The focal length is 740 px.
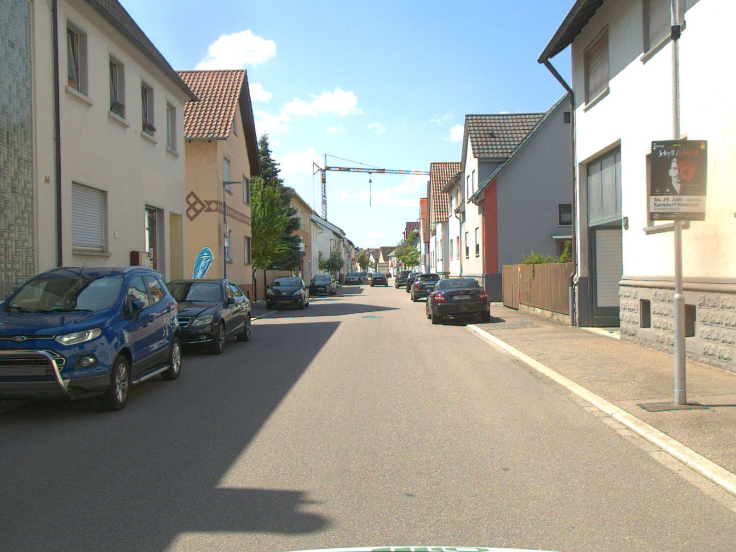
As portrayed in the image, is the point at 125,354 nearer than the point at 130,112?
Yes

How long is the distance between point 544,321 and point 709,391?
1218 cm

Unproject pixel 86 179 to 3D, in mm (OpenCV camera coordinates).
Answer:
(-5976, -1951, 15942)

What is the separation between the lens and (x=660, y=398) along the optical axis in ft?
27.9

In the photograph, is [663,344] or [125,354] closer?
[125,354]

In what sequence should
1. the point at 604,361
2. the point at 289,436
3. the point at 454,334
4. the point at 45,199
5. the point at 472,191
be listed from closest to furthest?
the point at 289,436 < the point at 604,361 < the point at 45,199 < the point at 454,334 < the point at 472,191

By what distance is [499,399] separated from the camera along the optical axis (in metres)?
9.06

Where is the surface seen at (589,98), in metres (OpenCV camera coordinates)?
(5.46, -4.18, 18.13)

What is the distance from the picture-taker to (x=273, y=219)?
43.8m

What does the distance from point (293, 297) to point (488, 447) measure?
26512 millimetres

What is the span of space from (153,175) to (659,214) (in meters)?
15.7

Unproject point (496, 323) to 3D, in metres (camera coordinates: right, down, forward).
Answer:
(3.70, 1.29, 21.31)

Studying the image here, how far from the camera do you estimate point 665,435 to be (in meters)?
6.84

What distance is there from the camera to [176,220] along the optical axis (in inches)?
936

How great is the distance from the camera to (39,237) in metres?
13.7

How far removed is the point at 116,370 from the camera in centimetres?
860

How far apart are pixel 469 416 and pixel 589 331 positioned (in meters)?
10.2

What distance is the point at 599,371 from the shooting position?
10866 millimetres

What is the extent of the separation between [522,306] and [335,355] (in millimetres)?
14333

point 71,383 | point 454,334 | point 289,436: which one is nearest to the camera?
point 289,436

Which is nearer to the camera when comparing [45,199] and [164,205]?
[45,199]

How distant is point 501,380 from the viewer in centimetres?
1067

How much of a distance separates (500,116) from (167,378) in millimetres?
31484
